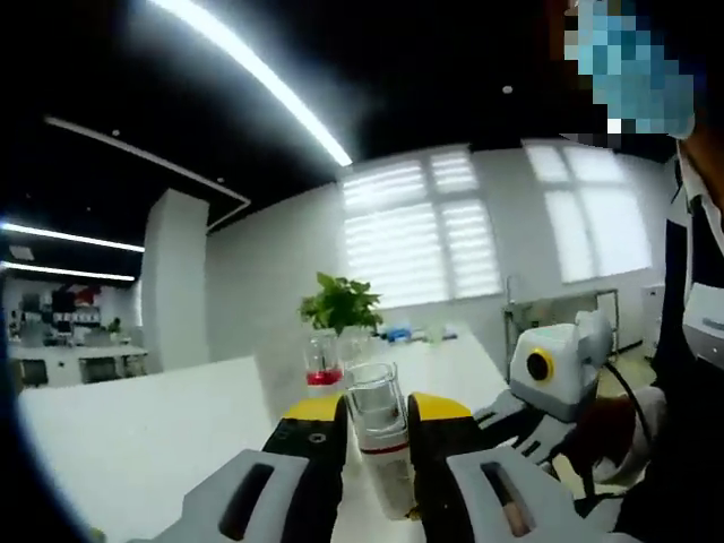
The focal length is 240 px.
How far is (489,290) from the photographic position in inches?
87.06

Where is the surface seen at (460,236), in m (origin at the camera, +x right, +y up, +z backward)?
(0.906, 0.512, -2.327)

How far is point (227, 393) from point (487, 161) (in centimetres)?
298.3

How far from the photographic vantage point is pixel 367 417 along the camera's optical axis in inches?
4.00

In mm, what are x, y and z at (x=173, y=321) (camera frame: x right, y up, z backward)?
(-2137, -377, -1892)

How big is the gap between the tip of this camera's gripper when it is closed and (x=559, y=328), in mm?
152

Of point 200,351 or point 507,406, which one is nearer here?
point 507,406

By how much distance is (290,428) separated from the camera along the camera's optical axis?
0.078 m

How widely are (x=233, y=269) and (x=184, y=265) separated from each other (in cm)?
102.1

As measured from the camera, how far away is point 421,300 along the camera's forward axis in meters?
2.406

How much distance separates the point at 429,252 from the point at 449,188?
2.547 ft

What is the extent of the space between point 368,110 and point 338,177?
1.013m

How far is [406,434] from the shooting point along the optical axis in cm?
10.3

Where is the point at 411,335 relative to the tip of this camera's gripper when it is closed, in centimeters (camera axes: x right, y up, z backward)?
(21.5, -22.2, -118.7)

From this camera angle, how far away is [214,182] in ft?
7.198

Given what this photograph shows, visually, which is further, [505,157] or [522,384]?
[505,157]

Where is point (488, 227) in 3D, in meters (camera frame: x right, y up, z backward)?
(1.196, 0.610, -2.244)

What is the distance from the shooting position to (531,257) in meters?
2.079

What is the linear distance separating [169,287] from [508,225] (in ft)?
12.097

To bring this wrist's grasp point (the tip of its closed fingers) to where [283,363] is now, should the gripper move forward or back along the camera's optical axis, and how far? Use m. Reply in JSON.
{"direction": "forward", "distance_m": 0.045}

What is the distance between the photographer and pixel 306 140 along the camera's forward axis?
2.156 m

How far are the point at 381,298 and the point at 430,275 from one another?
558mm

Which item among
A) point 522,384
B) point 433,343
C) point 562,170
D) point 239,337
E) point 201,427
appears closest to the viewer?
point 522,384

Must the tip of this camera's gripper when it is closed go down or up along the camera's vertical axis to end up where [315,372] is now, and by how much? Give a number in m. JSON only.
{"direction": "down", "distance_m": 0.036}

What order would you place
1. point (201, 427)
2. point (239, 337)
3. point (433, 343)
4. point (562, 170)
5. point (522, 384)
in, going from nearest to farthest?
point (522, 384) < point (201, 427) < point (433, 343) < point (562, 170) < point (239, 337)

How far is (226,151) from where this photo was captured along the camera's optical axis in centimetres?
189.5

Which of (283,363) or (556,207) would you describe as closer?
(283,363)
